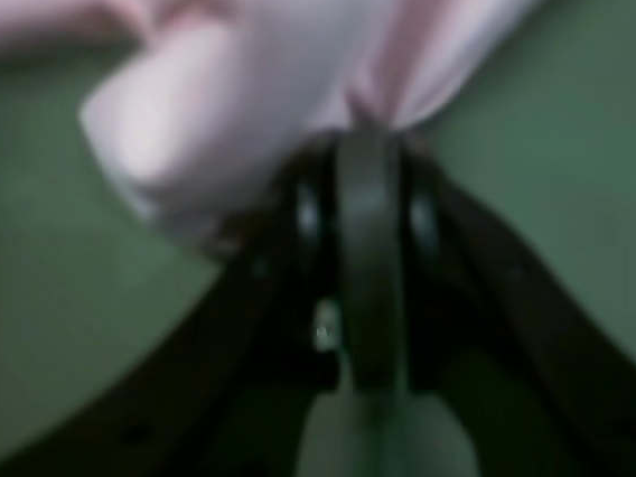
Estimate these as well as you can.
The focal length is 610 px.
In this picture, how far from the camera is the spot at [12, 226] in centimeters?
roughly 13.9 cm
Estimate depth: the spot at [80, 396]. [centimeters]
roughly 14.8 cm
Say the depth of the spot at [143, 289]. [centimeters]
roughly 13.8 cm
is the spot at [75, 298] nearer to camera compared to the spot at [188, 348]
no
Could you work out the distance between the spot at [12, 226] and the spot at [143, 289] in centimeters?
roughly 3.1 cm
